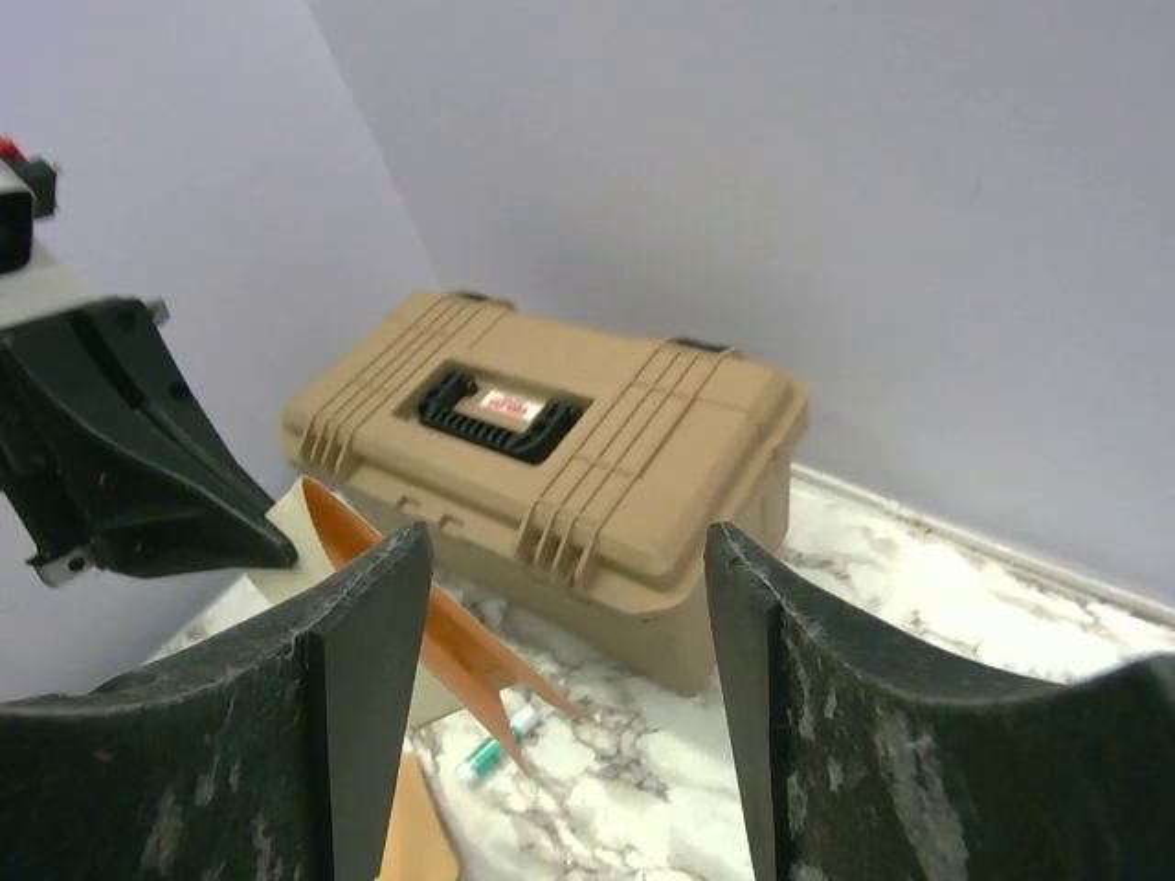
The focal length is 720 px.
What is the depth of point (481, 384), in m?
0.650
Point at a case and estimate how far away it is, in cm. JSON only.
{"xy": [570, 459], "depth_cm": 53.6}
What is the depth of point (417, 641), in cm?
13.9
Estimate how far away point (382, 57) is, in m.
0.744
